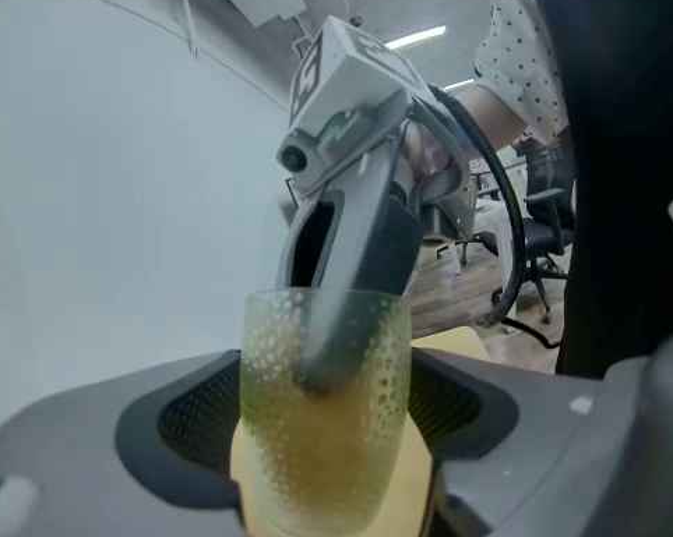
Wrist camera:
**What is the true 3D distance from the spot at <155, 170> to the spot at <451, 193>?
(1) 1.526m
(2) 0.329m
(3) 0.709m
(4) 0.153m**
(3)

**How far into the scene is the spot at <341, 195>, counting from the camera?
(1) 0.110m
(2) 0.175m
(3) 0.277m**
(1)

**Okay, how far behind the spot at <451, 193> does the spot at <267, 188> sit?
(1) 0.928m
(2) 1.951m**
(1)

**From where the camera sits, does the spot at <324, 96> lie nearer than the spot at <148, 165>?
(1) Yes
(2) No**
(1)

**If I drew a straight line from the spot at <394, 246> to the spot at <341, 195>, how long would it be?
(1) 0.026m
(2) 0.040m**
(2)

